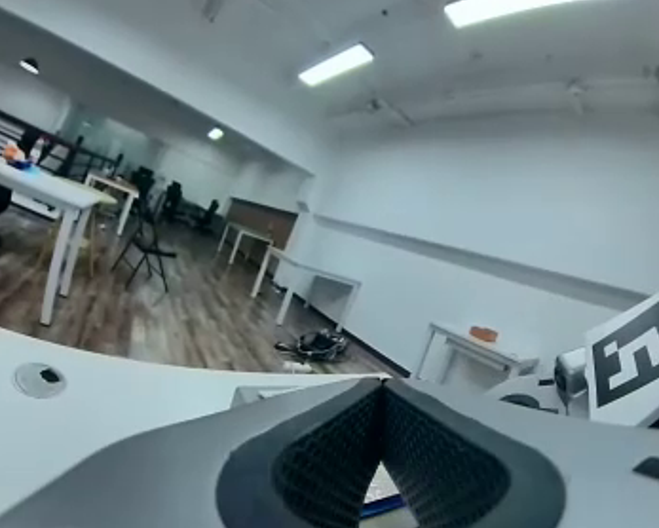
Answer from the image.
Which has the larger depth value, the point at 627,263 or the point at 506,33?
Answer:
the point at 506,33
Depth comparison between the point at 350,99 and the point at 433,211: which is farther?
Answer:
the point at 350,99
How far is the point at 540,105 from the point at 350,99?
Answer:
around 2.78m
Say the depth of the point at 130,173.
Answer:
around 5.08m
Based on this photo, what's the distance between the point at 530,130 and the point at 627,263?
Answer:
around 1.61m
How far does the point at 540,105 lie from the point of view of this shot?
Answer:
around 2.16m
